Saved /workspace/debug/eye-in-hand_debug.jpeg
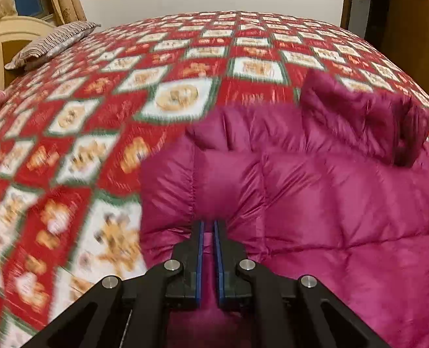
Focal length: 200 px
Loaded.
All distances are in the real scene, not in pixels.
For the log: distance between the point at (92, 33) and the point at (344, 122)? Approx. 1488 millimeters.
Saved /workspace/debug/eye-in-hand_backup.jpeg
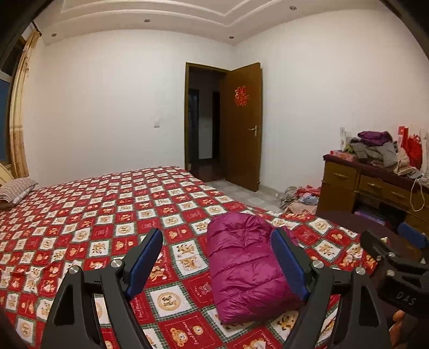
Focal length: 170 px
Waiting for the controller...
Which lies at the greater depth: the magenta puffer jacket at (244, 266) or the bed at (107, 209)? The bed.
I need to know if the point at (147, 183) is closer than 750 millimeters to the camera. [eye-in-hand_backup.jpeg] No.
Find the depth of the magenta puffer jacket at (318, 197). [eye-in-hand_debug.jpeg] Approx. 133 millimeters.
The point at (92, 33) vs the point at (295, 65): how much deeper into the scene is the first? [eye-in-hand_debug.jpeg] Approx. 607 millimeters.
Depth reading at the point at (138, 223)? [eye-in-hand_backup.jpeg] Approx. 599 millimeters.
